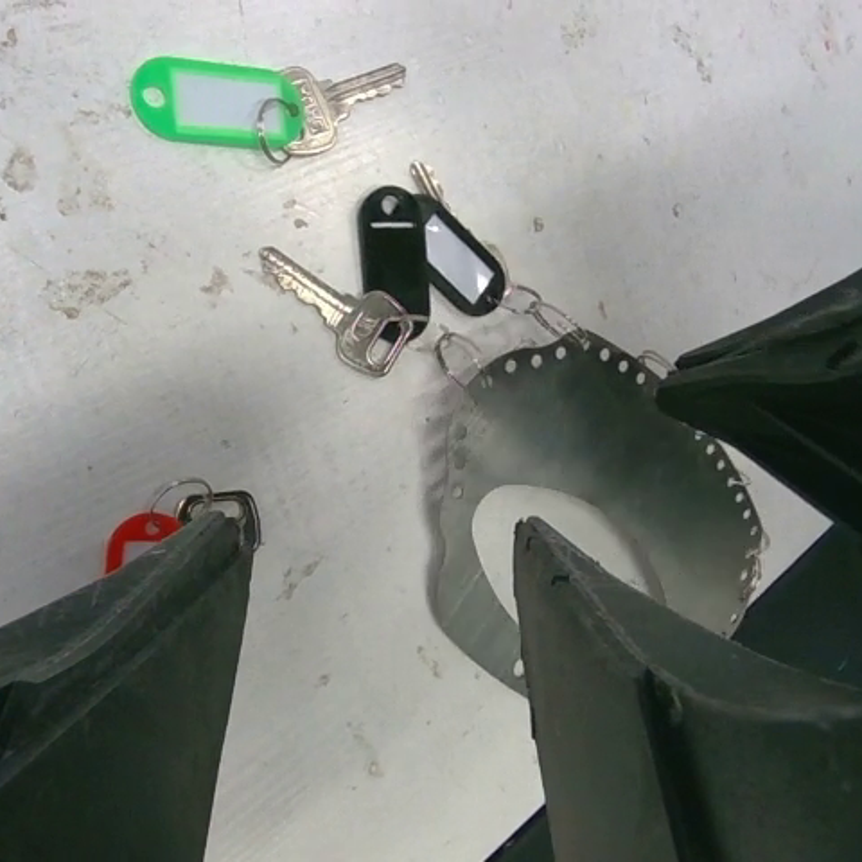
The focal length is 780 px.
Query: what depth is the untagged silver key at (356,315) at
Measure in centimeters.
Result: The camera is 24.1 centimeters from the untagged silver key at (356,315).
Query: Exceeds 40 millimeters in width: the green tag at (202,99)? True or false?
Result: False.
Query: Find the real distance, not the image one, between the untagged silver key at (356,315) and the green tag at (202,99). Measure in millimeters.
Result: 74 millimeters
